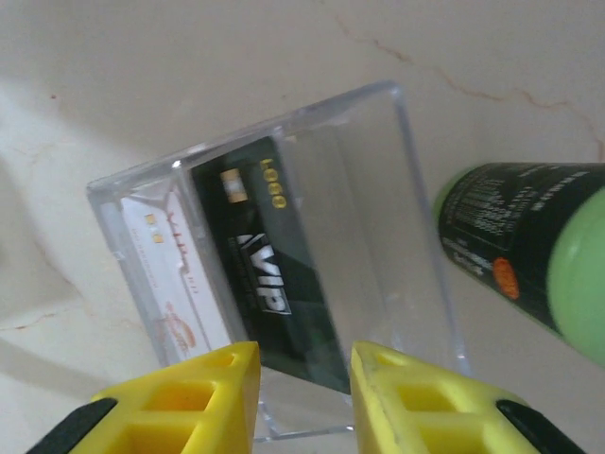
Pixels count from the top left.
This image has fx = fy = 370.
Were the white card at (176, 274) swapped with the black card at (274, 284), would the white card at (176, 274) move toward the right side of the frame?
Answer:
yes
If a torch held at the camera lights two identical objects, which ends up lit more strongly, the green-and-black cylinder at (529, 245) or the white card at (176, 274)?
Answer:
the green-and-black cylinder
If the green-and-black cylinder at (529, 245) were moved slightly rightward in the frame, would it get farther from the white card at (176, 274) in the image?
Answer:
yes
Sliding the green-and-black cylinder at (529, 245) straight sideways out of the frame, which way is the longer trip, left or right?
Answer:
left
